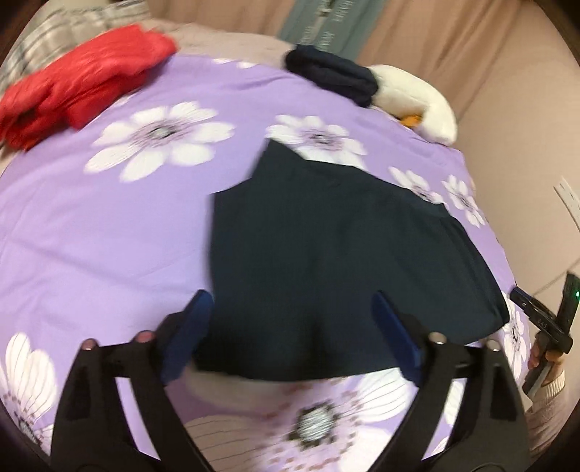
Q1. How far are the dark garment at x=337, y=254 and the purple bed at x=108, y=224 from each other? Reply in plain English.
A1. The 3D distance between the dark garment at x=337, y=254 and the purple bed at x=108, y=224 comes to 26.7 centimeters.

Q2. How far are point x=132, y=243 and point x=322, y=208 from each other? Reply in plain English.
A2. The 3D distance between point x=132, y=243 and point x=322, y=208 comes to 23.0 centimeters.

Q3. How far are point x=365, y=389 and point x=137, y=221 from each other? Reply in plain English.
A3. The 3D distance between point x=365, y=389 and point x=137, y=221 comes to 30.5 centimeters.

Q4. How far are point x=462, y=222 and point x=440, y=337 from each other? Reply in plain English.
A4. The 3D distance between point x=462, y=222 and point x=440, y=337 comes to 64.8 centimeters.

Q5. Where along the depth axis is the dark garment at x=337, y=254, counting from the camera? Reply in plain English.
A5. The dark garment at x=337, y=254 sits 24.5 centimeters from the camera.

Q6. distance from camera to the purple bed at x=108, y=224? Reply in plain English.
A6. The purple bed at x=108, y=224 is at a depth of 19.1 centimeters.

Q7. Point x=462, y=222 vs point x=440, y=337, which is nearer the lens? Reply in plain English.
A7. Comparing point x=462, y=222 and point x=440, y=337, the smaller distance from the camera belongs to point x=440, y=337.

